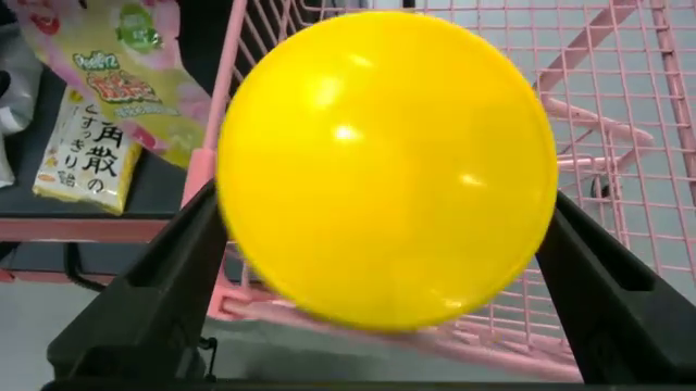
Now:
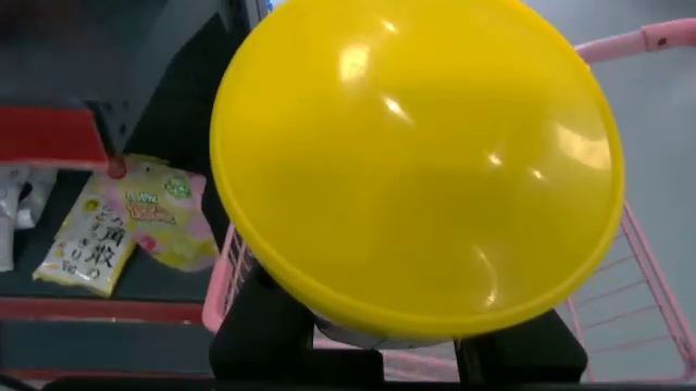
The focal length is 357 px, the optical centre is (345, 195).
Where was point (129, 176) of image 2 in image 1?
[66, 24]
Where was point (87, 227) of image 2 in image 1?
[78, 124]
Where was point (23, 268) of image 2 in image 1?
[24, 183]
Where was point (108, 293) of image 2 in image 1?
[119, 210]
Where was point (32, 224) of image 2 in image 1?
[19, 126]
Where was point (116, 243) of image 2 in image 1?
[116, 144]
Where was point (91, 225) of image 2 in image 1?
[82, 121]
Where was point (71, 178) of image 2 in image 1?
hidden
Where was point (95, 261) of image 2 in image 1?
[94, 169]
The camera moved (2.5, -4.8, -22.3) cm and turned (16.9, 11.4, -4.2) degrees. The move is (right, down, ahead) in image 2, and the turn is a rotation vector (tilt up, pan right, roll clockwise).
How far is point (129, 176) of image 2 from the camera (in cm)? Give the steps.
Match in image 1: (66, 24)
Lens distortion: small
With the camera's turn undone = (66, 24) rotated by (-16.9, -11.4, 4.2) degrees = (-17, 98)
Shift in x = -17 - 129 = -146 px
Pixels from centre = -17 - 345 = -362 px
Depth = (focal length · move right - pixels from centre · move ahead) / shift = (357 · 2.5 - (-362) · (-22.3)) / (-146) = (892.5 - 8072.6) / (-146) = -7180.1 / (-146) = 49.2 cm
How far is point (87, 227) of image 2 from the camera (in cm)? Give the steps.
Match in image 1: (78, 124)
Lens distortion: small
With the camera's turn undone = (78, 124) rotated by (-16.9, -11.4, 4.2) degrees = (-41, 202)
Shift in x = -41 - 87 = -128 px
Pixels from centre = -41 - 345 = -386 px
Depth = (focal length · move right - pixels from centre · move ahead) / shift = (357 · 2.5 - (-386) · (-22.3)) / (-128) = (892.5 - 8607.8) / (-128) = -7715.3 / (-128) = 60.3 cm
